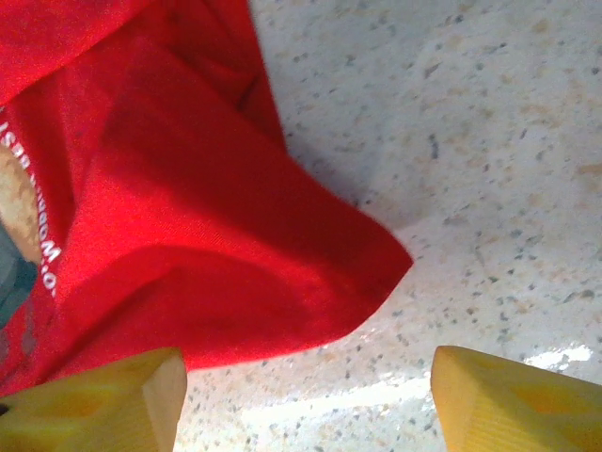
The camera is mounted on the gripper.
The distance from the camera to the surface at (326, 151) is 13 centimeters.
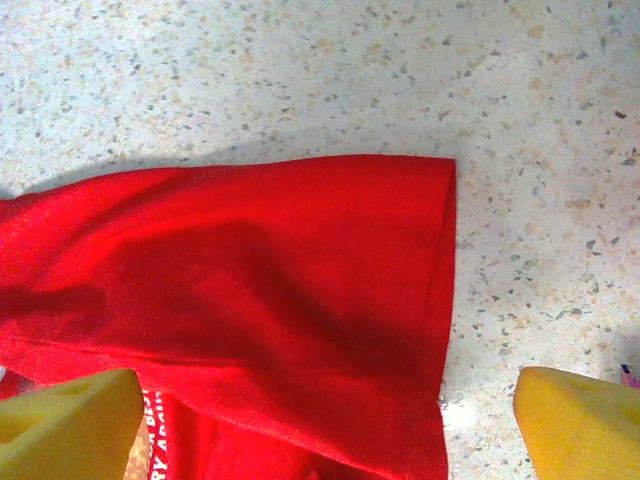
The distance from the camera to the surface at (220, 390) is 14 centimeters.
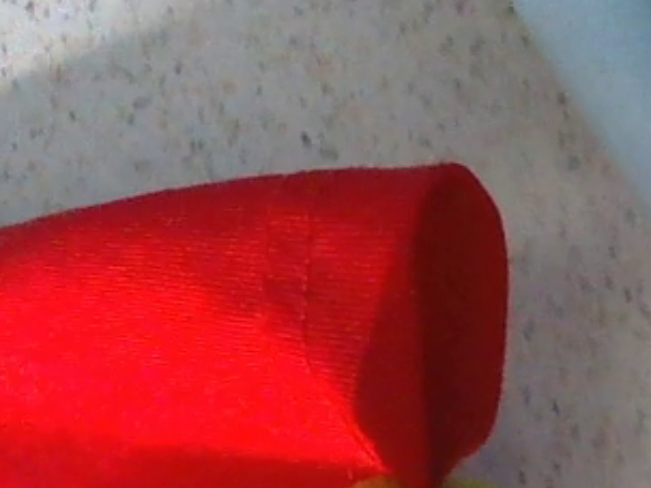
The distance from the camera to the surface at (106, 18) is 23 centimeters.
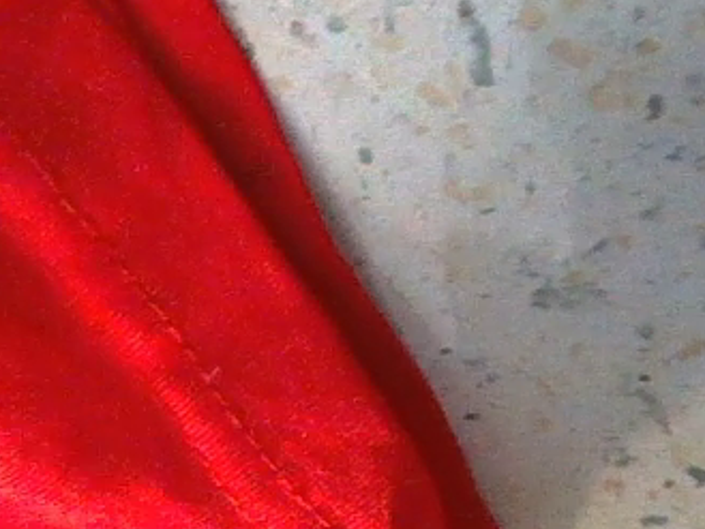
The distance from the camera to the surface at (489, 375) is 9 centimeters.
